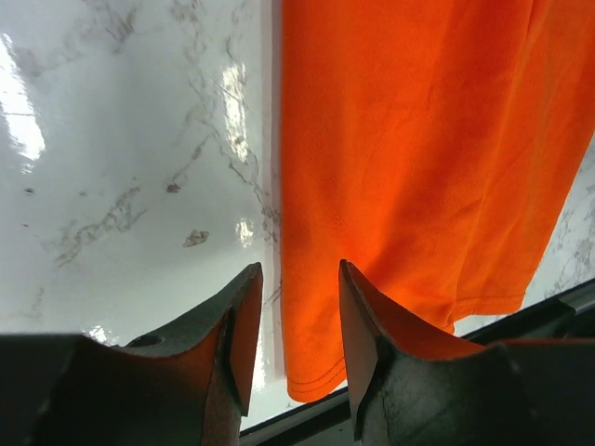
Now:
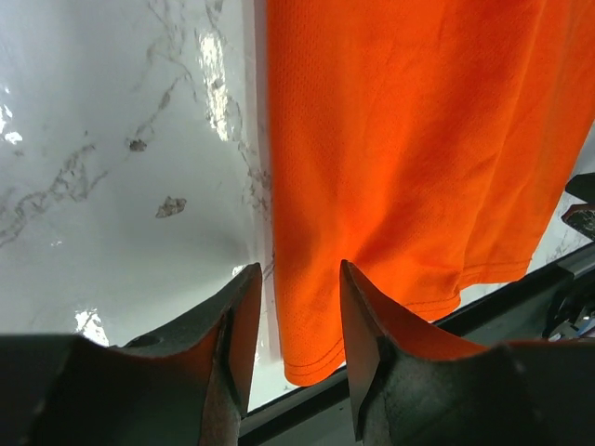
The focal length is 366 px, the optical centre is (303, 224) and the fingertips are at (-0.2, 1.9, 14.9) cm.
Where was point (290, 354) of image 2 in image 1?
[293, 372]
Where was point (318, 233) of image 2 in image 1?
[321, 262]
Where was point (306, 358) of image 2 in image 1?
[308, 376]
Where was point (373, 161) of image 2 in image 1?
[371, 202]
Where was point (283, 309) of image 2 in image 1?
[287, 330]
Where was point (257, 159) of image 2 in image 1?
[269, 199]
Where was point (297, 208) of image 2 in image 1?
[303, 242]
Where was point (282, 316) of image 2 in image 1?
[286, 336]
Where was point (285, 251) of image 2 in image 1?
[291, 276]
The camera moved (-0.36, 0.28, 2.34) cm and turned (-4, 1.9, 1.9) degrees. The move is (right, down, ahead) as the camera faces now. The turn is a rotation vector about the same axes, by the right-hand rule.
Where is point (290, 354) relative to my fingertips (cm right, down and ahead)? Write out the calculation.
Same point in image 1: (293, 372)
Lens distortion: small
Corrected for the turn = (293, 372) rotated by (4, -1.9, -1.9) degrees = (286, 344)
Parallax in y = 344 - 354 = -10 px
Pixels from centre = 344 - 224 = 120 px
Depth = (focal length * move down - pixels from centre * move ahead) / parallax = (366 * 0.28 - 120 * 2.34) / (-10) = (102.48 - 280.8) / (-10) = -178.32 / (-10) = 17.8 cm
Right of the camera = (x - centre x) * depth / focal length = (290 - 303) * 17.8 / 366 = -0.6 cm
Down from the camera = (y - centre y) * depth / focal length = (354 - 224) * 17.8 / 366 = 6.3 cm
From the fingertips = (right, down, depth) - fingertips = (-0.6, 6.3, 17.8) - (-0.2, 1.9, 14.9) = (-0.4, 4.4, 2.9) cm
Would closing now pinch that exact spot? no
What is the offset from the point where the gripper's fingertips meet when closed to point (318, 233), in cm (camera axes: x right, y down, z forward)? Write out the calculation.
Same point in image 1: (321, 262)
Lens distortion: small
Corrected for the turn = (321, 262) rotated by (4, -1.9, -1.9) degrees = (310, 236)
Parallax in x = 310 - 318 = -8 px, too small to triangulate
Depth by eye ~ 15.5 cm
Right of the camera = (x - centre x) * depth / focal length = (318 - 303) * 15.5 / 366 = 0.6 cm
Down from the camera = (y - centre y) * depth / focal length = (233 - 224) * 15.5 / 366 = 0.4 cm
From the fingertips = (right, down, depth) - fingertips = (0.6, 0.4, 15.5) - (-0.2, 1.9, 14.9) = (0.8, -1.5, 0.6) cm
Would closing now pinch that exact spot? maybe
